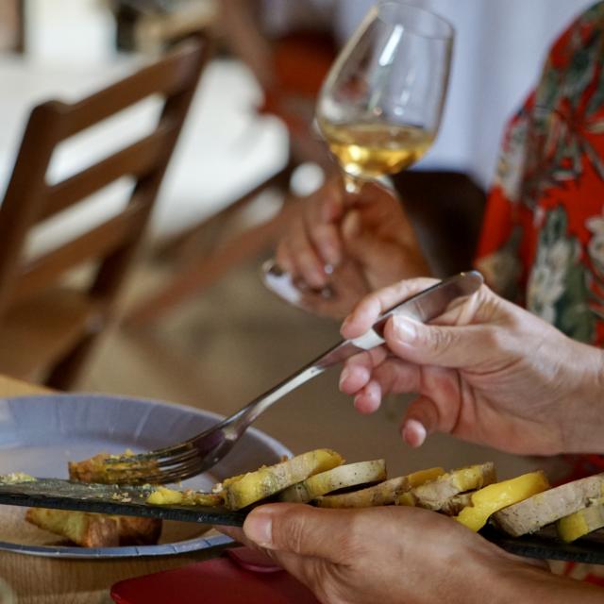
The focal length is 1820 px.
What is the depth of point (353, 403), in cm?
86.0
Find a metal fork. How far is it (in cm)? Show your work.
Position in the image: (238, 424)
Endpoints: (119, 483), (478, 274)
Apparent span = sqrt((478 - 119)^2 + (483 - 274)^2) = 415 px
Physical span ≈ 18.5 cm
Depth = focal length * physical span / apparent span = 1820 * 18.5 / 415 = 81.1 cm
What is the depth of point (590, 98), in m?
1.04
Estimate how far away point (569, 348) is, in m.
0.86
